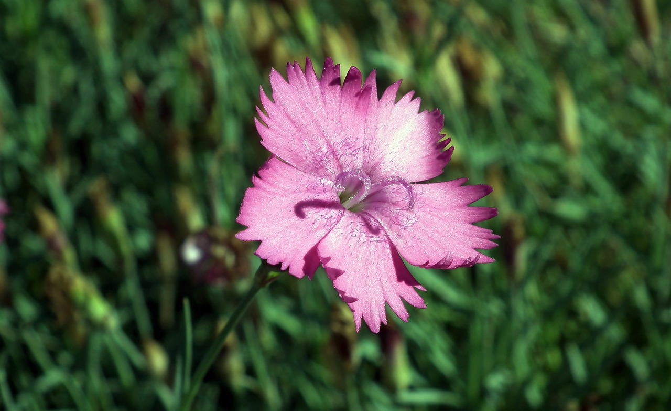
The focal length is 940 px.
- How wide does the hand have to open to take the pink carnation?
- 3.0 centimeters
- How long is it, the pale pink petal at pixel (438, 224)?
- 1.5 centimeters
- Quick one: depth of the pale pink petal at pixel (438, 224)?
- 10.2 centimeters
